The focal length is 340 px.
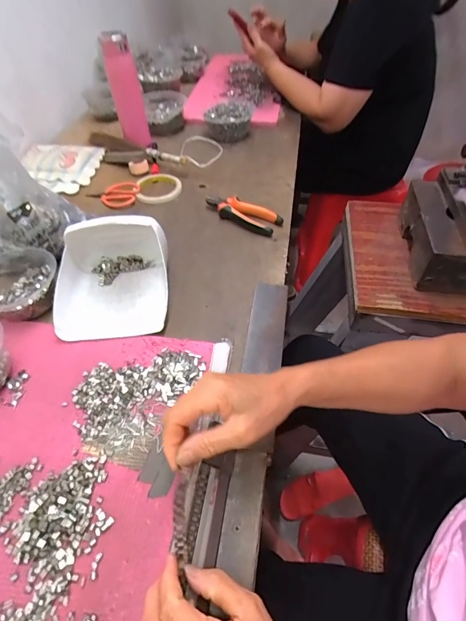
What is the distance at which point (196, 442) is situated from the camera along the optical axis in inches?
11.45

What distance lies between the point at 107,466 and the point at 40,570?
0.307ft

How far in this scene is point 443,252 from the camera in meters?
0.508

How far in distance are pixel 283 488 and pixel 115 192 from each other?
2.902ft

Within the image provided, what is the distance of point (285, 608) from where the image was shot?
1.486ft

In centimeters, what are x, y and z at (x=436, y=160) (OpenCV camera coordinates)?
(121.9, -90.0, 207.0)

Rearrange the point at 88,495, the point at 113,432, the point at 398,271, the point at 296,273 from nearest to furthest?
the point at 88,495 → the point at 113,432 → the point at 398,271 → the point at 296,273

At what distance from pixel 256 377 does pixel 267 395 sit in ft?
0.076

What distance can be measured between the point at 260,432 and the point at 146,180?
60.6 centimetres

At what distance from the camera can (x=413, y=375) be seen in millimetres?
353

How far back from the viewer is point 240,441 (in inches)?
11.19

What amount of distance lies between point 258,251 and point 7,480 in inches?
17.74

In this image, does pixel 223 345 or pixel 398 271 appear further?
pixel 398 271

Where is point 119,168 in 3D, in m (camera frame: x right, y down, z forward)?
(-0.250, -0.313, 0.762)

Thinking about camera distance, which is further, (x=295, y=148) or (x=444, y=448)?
(x=295, y=148)

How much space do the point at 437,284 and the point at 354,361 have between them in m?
0.299

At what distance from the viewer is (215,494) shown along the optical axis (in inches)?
13.25

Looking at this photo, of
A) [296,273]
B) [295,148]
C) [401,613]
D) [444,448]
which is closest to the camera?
[401,613]

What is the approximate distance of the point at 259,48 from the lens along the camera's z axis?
3.148 feet

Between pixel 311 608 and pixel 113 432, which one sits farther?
pixel 311 608

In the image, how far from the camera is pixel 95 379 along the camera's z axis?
0.417 meters

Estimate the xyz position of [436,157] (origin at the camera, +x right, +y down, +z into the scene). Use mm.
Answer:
(1206, -908, 2048)

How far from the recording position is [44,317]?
49.8cm
